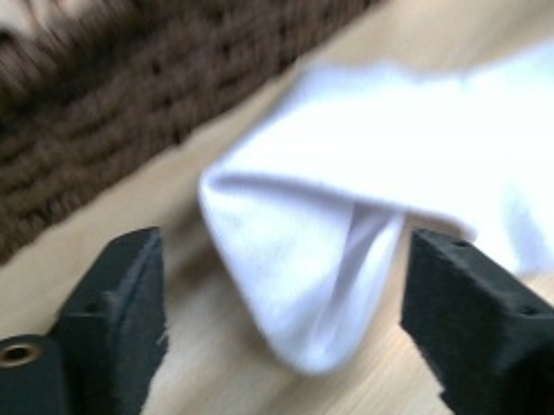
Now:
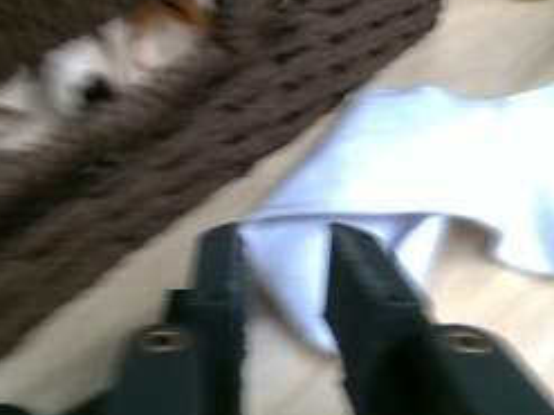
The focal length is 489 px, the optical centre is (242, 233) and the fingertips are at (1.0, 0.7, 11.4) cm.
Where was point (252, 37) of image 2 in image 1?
out of view
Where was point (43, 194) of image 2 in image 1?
out of view
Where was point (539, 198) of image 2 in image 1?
[508, 189]
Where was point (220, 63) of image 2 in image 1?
[129, 17]
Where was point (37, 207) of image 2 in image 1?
out of view
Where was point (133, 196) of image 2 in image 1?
[43, 165]
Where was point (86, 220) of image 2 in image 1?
out of view
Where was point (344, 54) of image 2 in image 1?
[291, 12]
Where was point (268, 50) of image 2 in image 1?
[197, 1]
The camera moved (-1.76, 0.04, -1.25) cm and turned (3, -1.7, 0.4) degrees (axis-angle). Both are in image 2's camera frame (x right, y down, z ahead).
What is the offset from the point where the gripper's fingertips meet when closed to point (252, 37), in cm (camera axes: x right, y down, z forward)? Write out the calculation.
In image 1: out of view, so can't triangulate
Depth by eye ≈ 14.4 cm
Right of the camera = (x − centre x) × depth / focal length = (252 − 242) × 14.4 / 489 = 0.3 cm
Down from the camera = (y − centre y) × depth / focal length = (37 − 233) × 14.4 / 489 = -5.8 cm
From the fingertips = (right, down, depth) − fingertips = (0.3, -5.8, 14.4) − (1.0, 0.7, 11.4) = (-0.7, -6.5, 3.0) cm
Would the fingertips close on that exact spot? no
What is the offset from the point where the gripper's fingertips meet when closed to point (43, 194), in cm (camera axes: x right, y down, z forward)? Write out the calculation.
In image 1: out of view, so can't triangulate
Depth by eye ≈ 12.0 cm
Right of the camera = (x − centre x) × depth / focal length = (43 − 242) × 12.0 / 489 = -4.9 cm
Down from the camera = (y − centre y) × depth / focal length = (194 − 233) × 12.0 / 489 = -1.0 cm
From the fingertips = (right, down, depth) − fingertips = (-4.9, -1.0, 12.0) − (1.0, 0.7, 11.4) = (-5.9, -1.7, 0.6) cm
Would the fingertips close on that exact spot? no
